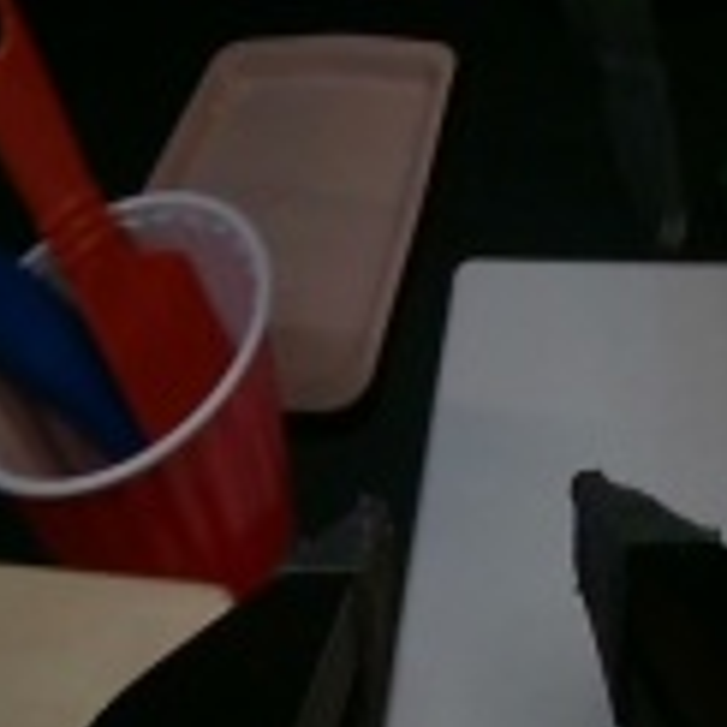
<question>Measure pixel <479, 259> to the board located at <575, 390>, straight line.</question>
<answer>roughly 7.8 centimeters</answer>
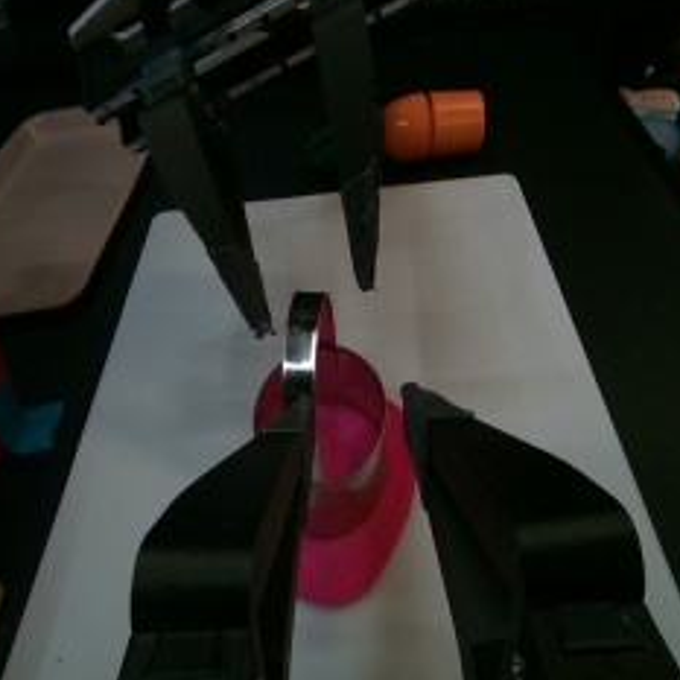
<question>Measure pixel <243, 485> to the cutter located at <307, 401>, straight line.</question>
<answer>roughly 4.5 centimeters</answer>
